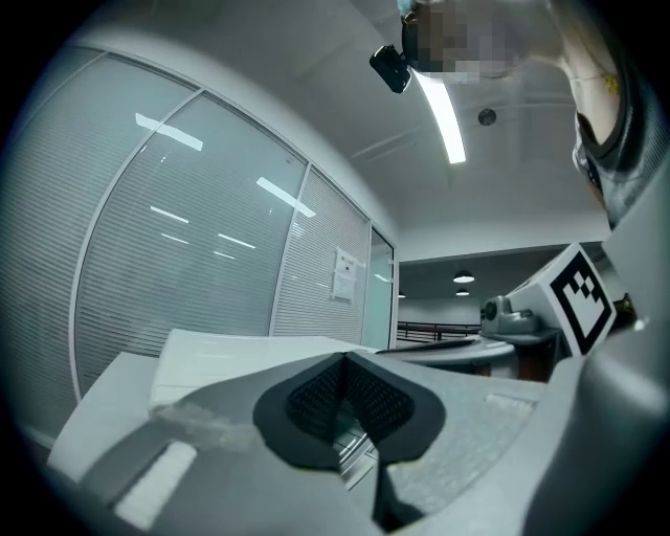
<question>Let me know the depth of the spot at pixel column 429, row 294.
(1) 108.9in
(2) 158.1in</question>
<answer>2</answer>
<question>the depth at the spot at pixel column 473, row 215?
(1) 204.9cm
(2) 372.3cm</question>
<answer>1</answer>
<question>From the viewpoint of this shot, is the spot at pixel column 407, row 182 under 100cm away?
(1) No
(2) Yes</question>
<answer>1</answer>
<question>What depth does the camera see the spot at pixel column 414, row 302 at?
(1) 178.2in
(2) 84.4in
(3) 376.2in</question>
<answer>1</answer>
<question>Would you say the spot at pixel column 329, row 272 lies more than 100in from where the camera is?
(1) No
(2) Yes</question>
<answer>1</answer>
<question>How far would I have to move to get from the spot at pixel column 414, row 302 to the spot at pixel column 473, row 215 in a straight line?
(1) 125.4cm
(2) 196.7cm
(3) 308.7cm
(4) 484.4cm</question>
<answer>3</answer>
